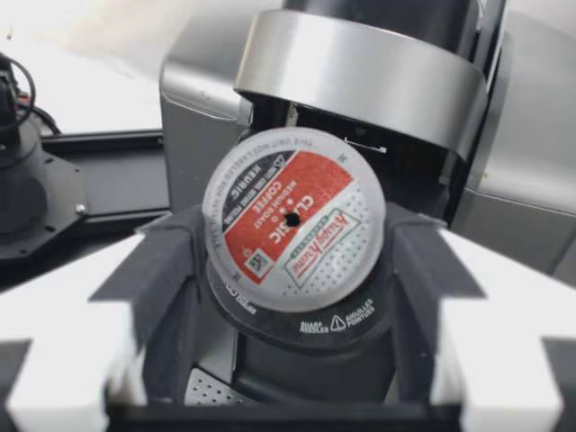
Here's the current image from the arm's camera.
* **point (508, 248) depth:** 295 mm
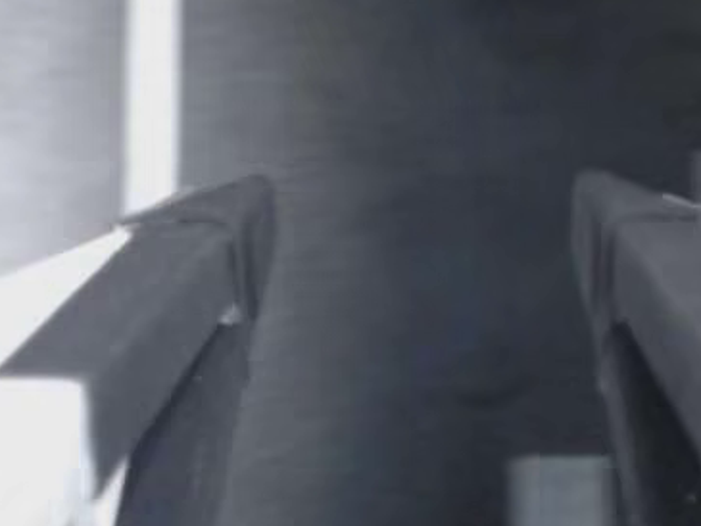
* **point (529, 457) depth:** 318 mm
